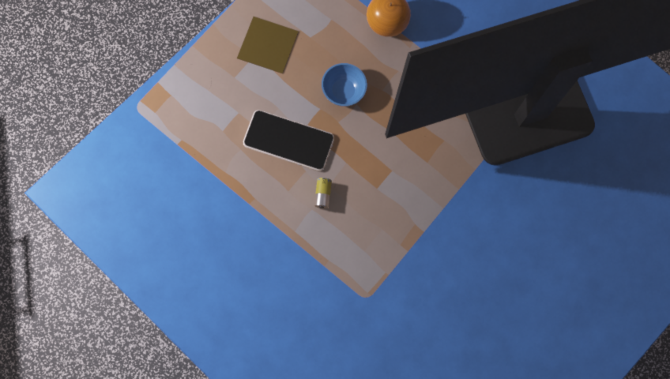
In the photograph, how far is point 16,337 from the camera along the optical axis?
87.83 inches

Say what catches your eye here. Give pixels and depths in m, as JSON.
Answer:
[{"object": "phone", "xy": [288, 140], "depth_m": 1.640}, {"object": "tile", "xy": [267, 44], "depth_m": 1.691}]

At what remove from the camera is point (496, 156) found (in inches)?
64.72

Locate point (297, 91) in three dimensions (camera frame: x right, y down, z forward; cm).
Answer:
(-6.9, -18.1, 167.2)

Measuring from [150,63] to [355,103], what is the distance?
0.958 metres

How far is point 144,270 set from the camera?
158.1cm

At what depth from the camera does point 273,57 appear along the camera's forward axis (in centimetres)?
168.5

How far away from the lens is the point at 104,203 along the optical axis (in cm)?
160.8

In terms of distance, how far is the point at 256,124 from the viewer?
164.5 centimetres

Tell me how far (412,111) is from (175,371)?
1097mm

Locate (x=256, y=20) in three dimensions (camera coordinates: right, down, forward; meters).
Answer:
(-0.147, -0.315, 1.702)

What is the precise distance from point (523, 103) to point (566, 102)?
12.1 cm

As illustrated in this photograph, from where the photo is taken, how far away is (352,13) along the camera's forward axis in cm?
171.5

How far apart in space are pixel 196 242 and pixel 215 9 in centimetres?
104.8

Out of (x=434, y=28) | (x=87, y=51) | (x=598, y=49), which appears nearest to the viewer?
(x=598, y=49)

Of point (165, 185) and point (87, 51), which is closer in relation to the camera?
point (165, 185)

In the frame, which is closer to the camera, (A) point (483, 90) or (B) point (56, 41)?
(A) point (483, 90)

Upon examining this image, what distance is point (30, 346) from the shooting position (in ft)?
7.306
